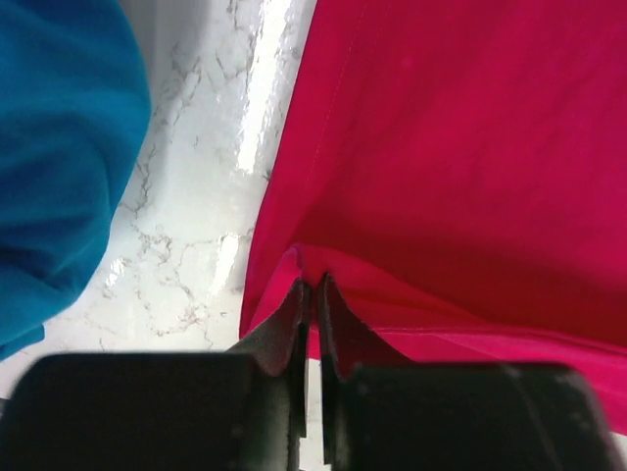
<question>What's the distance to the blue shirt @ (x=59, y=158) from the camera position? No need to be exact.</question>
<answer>~4in.</answer>
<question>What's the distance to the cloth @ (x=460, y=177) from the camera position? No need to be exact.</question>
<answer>~6in.</answer>
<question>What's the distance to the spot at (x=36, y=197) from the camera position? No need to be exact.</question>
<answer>~4in.</answer>
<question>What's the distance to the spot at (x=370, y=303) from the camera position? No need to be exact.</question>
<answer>~7in.</answer>
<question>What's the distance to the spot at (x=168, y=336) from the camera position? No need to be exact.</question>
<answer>~9in.</answer>
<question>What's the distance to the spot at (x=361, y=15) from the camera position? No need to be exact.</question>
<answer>~5in.</answer>
